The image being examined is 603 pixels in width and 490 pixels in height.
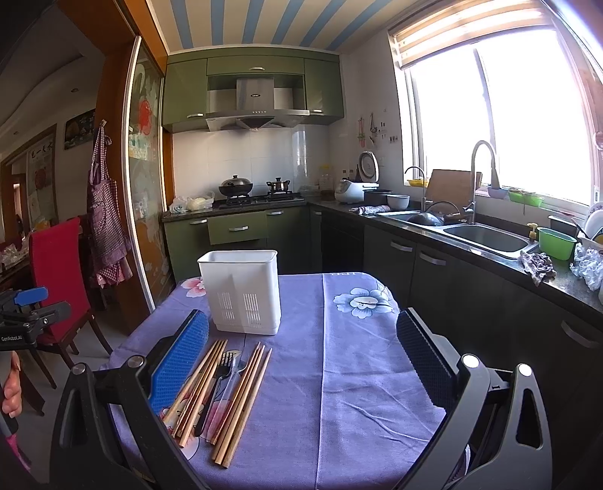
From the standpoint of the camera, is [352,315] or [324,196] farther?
[324,196]

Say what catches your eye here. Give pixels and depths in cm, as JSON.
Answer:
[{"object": "black fork", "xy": [214, 388], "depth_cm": 29.7}]

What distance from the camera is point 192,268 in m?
1.88

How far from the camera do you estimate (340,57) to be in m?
1.84

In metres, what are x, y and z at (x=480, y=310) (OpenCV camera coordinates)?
(0.564, 0.190, 0.542)

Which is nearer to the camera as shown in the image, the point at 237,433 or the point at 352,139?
the point at 237,433

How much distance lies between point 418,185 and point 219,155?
6.252 ft

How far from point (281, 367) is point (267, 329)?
94mm

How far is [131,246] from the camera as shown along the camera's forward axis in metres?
1.18

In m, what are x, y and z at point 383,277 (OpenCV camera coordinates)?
(0.415, 0.142, 1.090)

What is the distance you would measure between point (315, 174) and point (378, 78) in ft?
4.28

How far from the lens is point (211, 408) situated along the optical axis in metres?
0.26

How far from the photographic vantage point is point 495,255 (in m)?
0.52

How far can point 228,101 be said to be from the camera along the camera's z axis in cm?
201.1

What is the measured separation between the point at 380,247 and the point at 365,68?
5.804 feet

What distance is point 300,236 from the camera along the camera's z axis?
2070 millimetres

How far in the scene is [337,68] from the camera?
1875mm

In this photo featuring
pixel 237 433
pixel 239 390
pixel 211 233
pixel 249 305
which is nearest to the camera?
pixel 237 433
